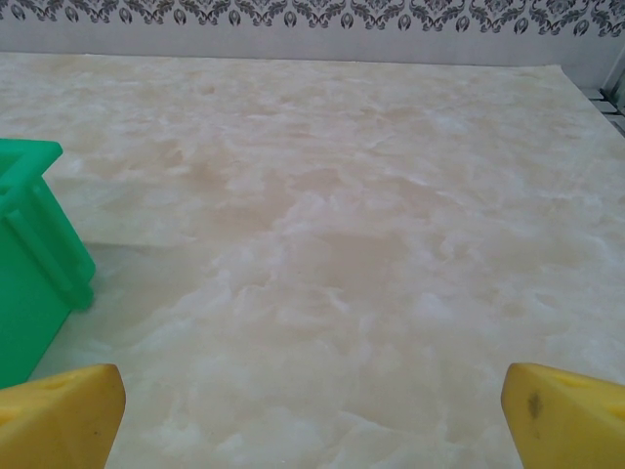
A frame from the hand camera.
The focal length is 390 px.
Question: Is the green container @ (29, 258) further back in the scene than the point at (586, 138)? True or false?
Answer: False.

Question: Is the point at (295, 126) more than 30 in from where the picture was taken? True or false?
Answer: False.

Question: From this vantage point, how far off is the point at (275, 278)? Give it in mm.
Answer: 215 mm.

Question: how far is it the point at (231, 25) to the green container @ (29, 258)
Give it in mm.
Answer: 347 mm.

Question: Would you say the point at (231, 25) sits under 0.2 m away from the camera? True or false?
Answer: False.

